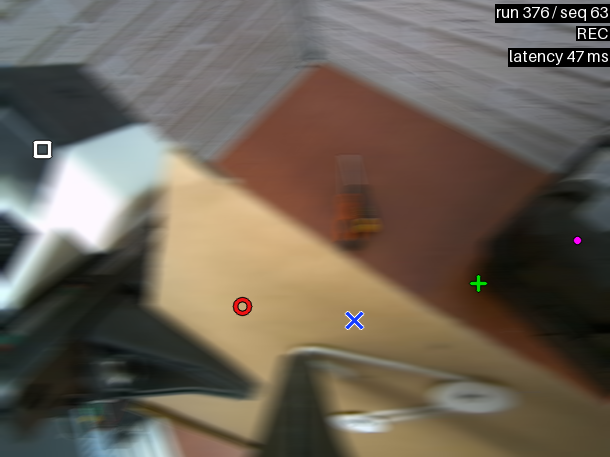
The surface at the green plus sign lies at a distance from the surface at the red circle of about three hundred ninety-two millimetres.
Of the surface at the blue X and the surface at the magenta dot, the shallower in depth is the surface at the blue X.
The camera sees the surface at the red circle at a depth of ninety-five millimetres.
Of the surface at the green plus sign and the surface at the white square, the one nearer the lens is the surface at the white square.
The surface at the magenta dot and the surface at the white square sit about three hundred twenty-nine millimetres from each other.
